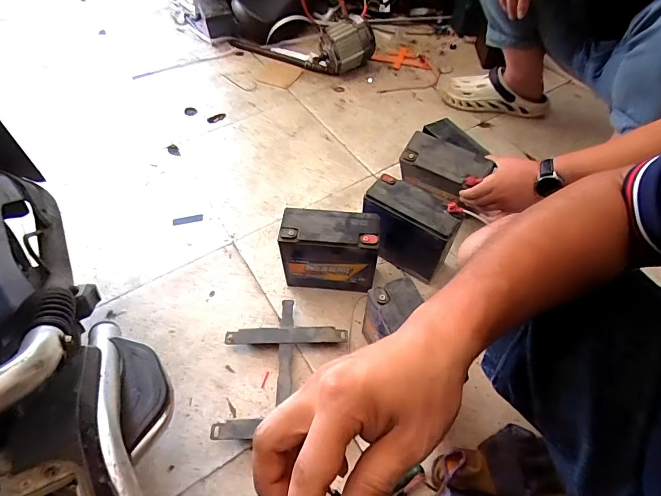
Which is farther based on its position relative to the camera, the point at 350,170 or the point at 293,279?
the point at 350,170

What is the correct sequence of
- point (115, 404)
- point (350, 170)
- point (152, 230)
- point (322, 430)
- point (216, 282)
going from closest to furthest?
point (322, 430) → point (115, 404) → point (216, 282) → point (152, 230) → point (350, 170)

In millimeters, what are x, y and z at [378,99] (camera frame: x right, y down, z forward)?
(151, -472, 1186)

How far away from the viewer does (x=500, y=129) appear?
108.2cm

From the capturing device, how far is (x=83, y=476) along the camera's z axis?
347 mm

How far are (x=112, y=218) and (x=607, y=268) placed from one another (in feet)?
3.180

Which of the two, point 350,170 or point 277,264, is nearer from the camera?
point 277,264

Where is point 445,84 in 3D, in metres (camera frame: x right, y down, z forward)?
(0.364, -0.518, 1.181)

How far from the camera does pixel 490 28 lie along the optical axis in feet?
3.155

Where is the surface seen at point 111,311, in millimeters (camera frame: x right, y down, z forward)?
(-448, 130, 763)

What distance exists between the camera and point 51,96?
1.258 metres

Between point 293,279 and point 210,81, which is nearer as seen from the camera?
point 293,279

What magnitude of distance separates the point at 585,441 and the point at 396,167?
0.750m

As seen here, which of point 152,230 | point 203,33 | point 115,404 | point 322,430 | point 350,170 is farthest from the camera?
point 203,33

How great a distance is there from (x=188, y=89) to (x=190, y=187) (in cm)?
43.2

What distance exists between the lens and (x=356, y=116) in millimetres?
1126

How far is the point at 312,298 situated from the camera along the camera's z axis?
783 millimetres

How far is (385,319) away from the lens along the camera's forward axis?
1.872ft

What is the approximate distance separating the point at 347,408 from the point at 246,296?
23.78 inches

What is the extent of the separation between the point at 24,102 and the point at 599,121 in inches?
71.00

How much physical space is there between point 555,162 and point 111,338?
77.5 cm

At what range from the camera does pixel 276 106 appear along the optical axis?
1.149 meters

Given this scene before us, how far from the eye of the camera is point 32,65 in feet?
4.358
